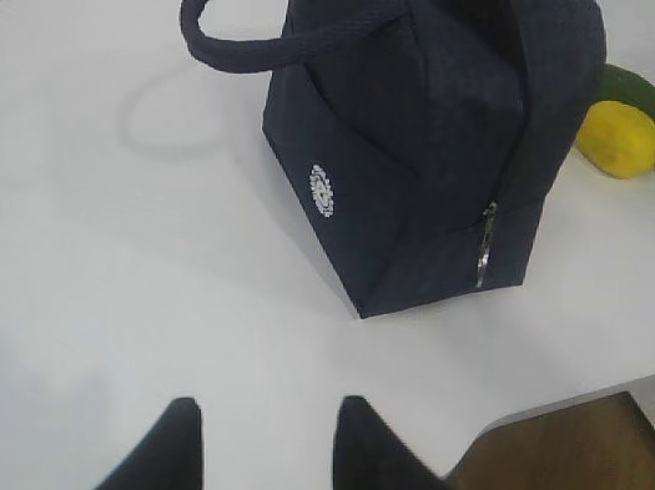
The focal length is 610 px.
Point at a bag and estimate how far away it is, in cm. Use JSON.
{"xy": [423, 119], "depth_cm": 29.3}
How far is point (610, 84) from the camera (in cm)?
48.8
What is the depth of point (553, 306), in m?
0.42
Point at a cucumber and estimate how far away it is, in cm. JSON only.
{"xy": [628, 87], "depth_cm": 48.9}
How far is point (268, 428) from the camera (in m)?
0.36
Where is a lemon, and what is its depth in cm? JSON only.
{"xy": [618, 134], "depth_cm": 47.3}
